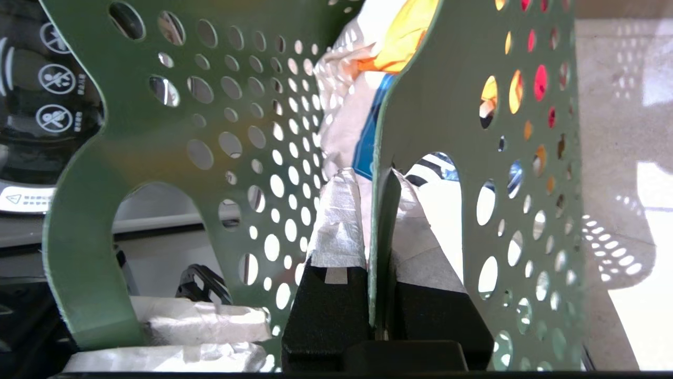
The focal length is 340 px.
What's the camera's distance to the surface at (438, 323)? Give it in centimeters.
~7.1cm
